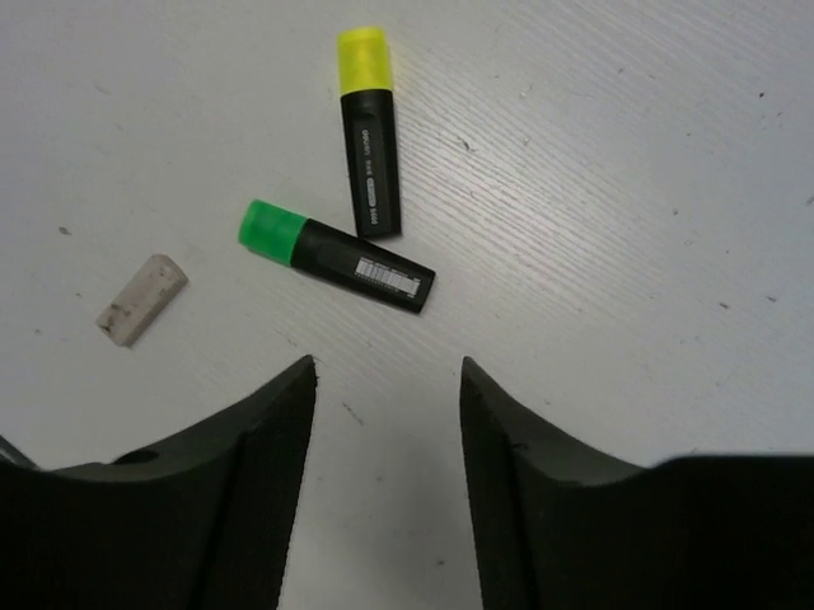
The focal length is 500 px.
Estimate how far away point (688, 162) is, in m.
0.243
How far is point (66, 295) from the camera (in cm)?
29.3
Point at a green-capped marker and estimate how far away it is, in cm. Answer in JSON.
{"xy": [333, 256], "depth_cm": 25.6}
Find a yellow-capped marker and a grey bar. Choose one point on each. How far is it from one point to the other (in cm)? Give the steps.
Yellow-capped marker: pixel (366, 127), depth ~ 25.2 cm
Grey bar: pixel (141, 300), depth ~ 27.5 cm
Gap across the image ~ 15.4 cm
Depth gap = 27.5 - 25.2 = 2.3 cm
Total distance = sqrt(gap across the image**2 + depth gap**2) = sqrt(15.4**2 + 2.3**2) = 15.6 cm
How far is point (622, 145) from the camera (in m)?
0.248
